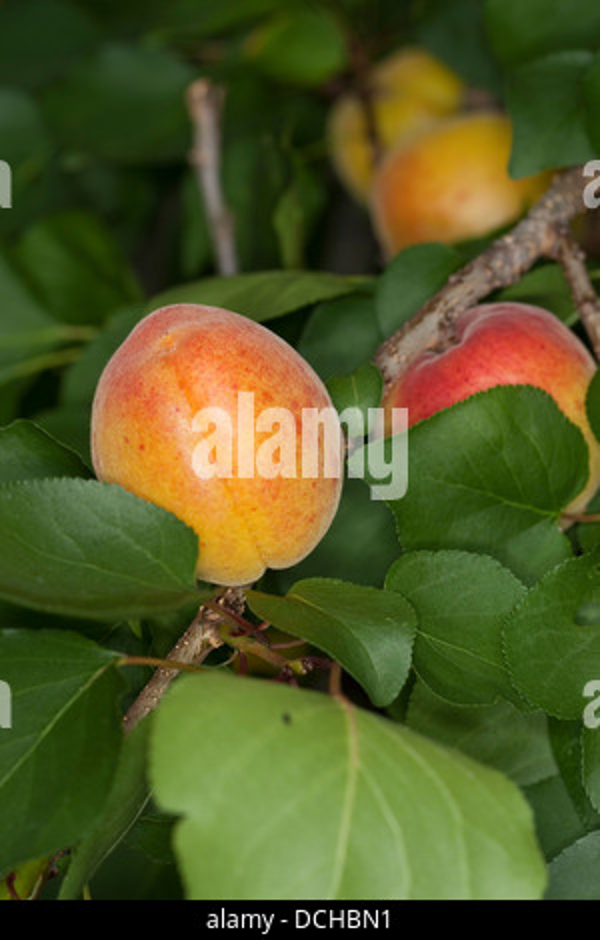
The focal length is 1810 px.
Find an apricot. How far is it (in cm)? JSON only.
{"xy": [237, 463], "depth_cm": 31.0}
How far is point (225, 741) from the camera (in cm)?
27.8
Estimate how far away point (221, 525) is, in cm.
31.4
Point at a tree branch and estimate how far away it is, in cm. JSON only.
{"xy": [211, 171], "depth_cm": 53.1}
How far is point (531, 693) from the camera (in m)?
0.316
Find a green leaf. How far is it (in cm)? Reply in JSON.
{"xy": [331, 803], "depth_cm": 27.7}
